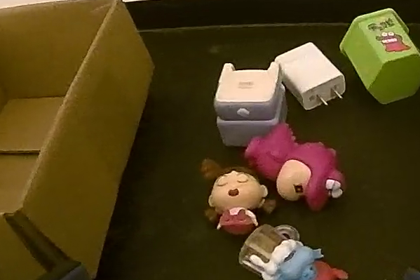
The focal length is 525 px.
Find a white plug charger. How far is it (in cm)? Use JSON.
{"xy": [313, 76], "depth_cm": 39.5}
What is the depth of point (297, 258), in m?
0.291
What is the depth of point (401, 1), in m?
0.429
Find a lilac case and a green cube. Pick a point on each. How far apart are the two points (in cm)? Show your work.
Lilac case: at (250, 105), depth ~ 35.5 cm
Green cube: at (386, 55), depth ~ 35.7 cm
Offset in the image plane ~ 10.3 cm
Depth offset = 35.7 - 35.5 = 0.2 cm
Distance = sqrt(offset in the image plane**2 + depth offset**2) = sqrt(10.3**2 + 0.2**2) = 10.3 cm
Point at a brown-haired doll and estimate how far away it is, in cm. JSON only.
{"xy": [234, 196], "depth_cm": 32.4}
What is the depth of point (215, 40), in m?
0.477
